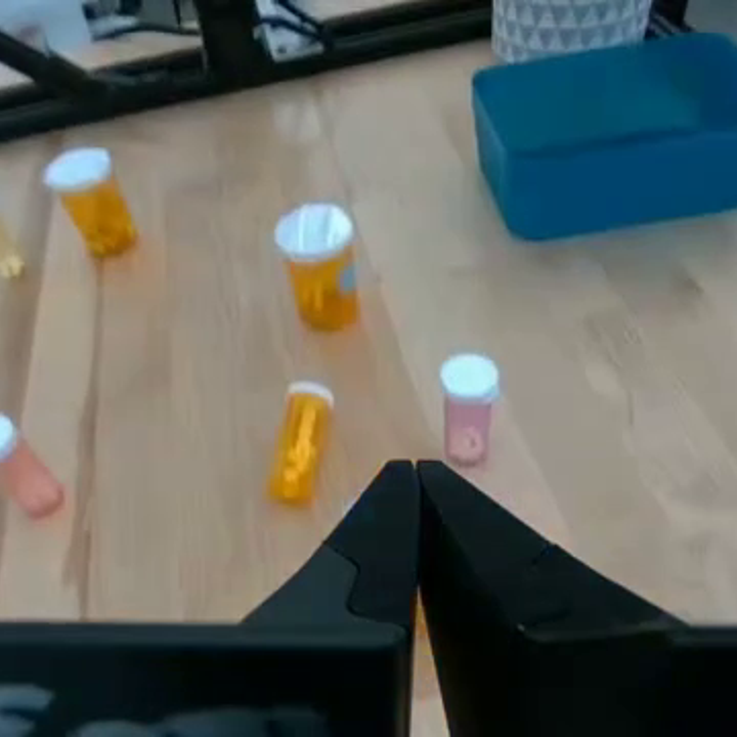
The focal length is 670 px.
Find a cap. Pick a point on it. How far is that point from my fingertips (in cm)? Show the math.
Where the fingertips would meet: pixel (410, 485), depth ≈ 10.9 cm
Cap: pixel (314, 228), depth ≈ 37.9 cm
Ahead = object depth − fingertip depth = 37.9 − 10.9 = 27.0 cm
Right of the fingertips ≈ -2.9 cm
Down from the fingertips ≈ -10.1 cm
Total distance = √(ahead² + right² + down²) = √(27.0² + (-2.9)² + (-10.1)²) = 29.0 cm
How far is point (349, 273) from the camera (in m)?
0.390
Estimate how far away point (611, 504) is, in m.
0.319
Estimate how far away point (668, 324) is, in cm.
38.7
